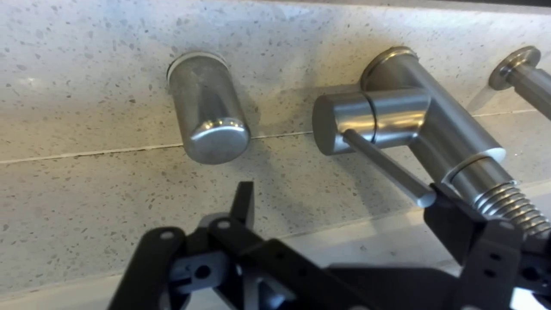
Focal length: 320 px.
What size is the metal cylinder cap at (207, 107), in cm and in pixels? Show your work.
Actual size: about 7.9 cm
Opposite edges: (191, 52), (223, 162)
Size in the image = sqrt((223 - 191)^2 + (162 - 52)^2) = 115 px
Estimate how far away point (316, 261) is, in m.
0.231
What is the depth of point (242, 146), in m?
0.201
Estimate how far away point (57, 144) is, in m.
0.239
